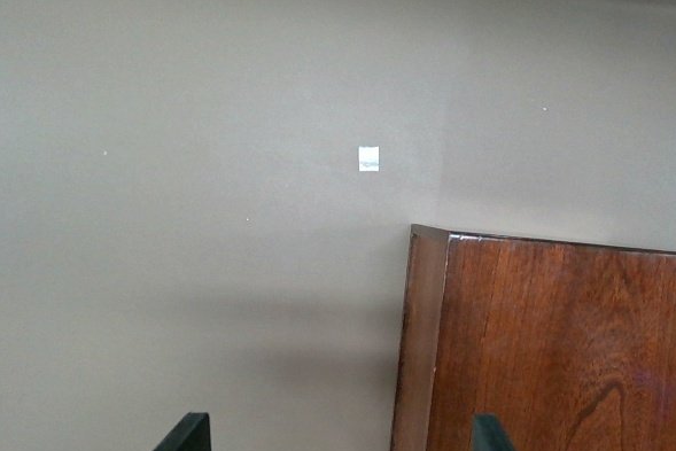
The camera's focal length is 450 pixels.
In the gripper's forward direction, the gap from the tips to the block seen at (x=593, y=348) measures 0.203 metres.
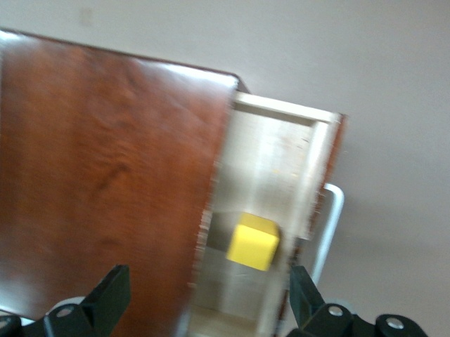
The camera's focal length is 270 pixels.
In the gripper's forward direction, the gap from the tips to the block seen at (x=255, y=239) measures 0.158 metres.
